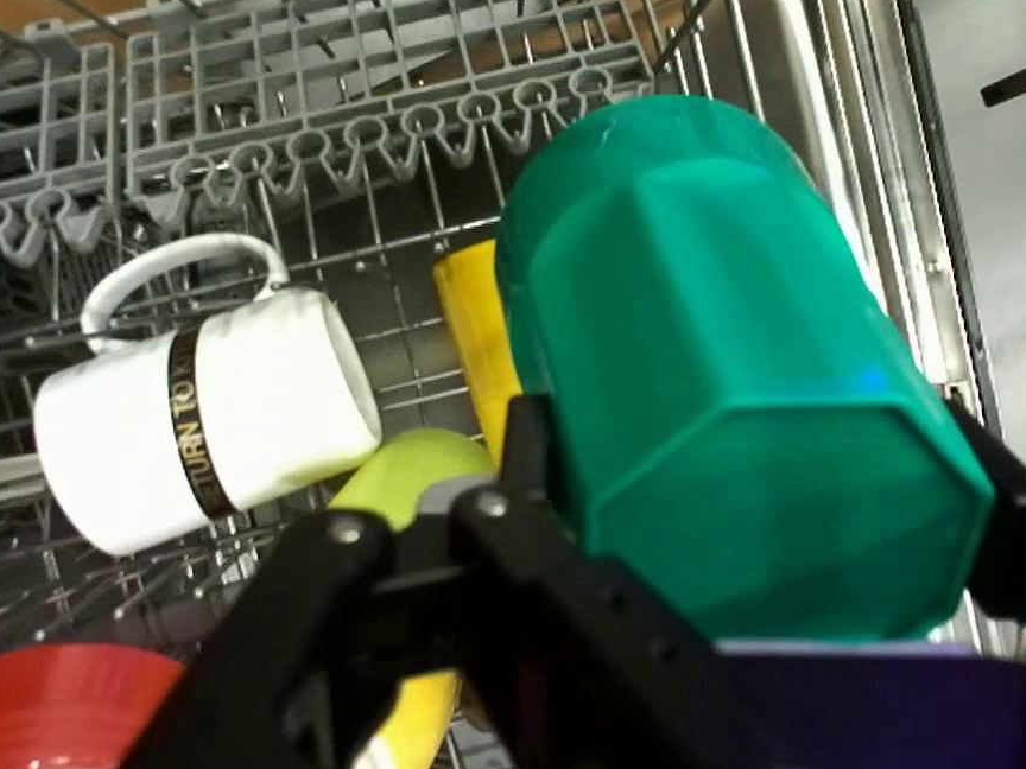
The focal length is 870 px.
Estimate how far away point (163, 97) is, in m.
0.31
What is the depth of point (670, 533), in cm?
13.1
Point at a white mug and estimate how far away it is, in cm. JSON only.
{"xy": [214, 414], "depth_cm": 33.8}
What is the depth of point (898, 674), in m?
0.09
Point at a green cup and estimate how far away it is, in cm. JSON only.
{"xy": [779, 482], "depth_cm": 13.0}
